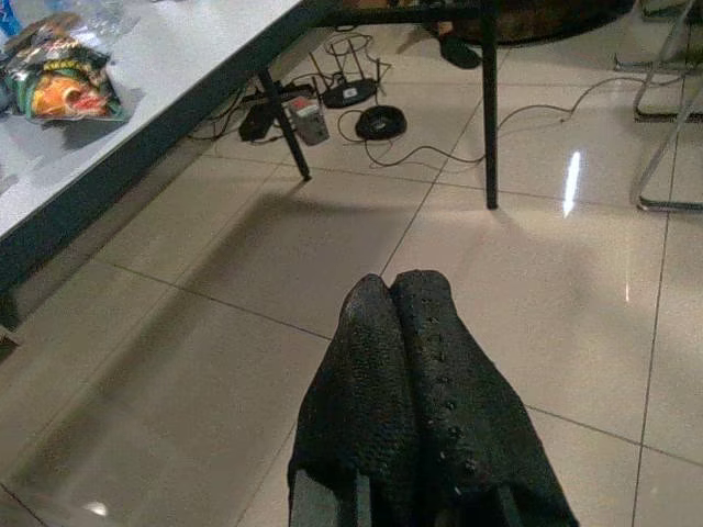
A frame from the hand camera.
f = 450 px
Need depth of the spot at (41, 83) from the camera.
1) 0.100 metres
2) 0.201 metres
2) 0.201 metres
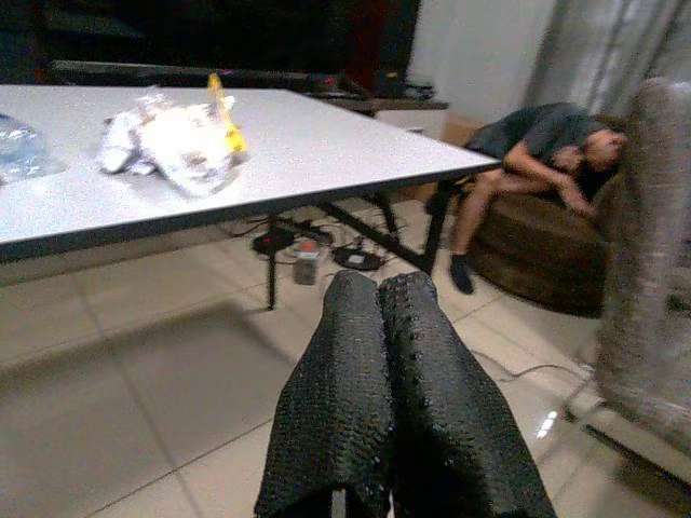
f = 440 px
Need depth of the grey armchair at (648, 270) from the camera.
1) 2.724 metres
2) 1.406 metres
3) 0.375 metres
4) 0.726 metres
4) 0.726 metres
